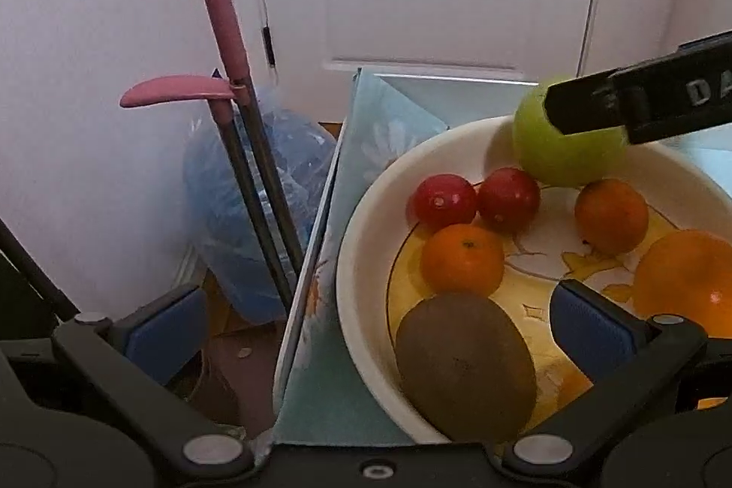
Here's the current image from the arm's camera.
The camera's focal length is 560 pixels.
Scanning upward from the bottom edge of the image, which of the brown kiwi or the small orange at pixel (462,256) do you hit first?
The brown kiwi

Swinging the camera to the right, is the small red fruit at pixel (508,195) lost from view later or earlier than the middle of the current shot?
Later

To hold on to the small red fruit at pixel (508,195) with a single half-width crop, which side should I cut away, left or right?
Left

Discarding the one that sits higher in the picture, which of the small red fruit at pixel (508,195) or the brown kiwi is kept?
The brown kiwi

